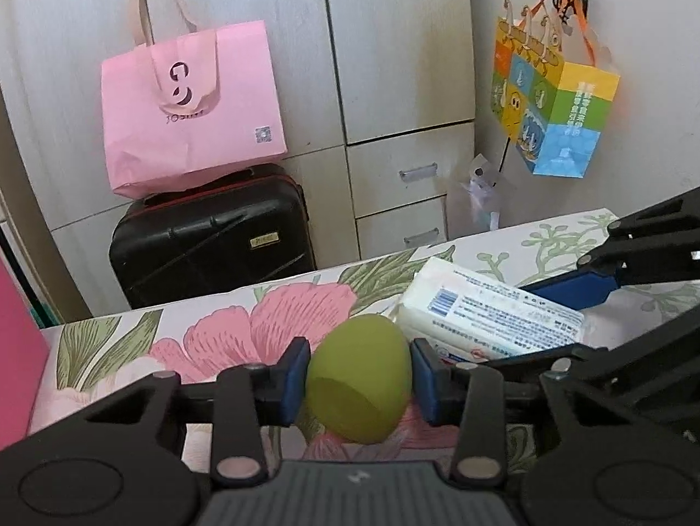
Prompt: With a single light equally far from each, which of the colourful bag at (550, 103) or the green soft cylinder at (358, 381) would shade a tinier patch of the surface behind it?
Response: The green soft cylinder

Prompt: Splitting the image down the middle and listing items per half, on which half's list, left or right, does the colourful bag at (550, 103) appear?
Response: Right

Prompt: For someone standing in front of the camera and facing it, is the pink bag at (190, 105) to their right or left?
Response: Right

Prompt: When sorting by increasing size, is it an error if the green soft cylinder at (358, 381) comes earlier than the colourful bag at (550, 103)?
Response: No

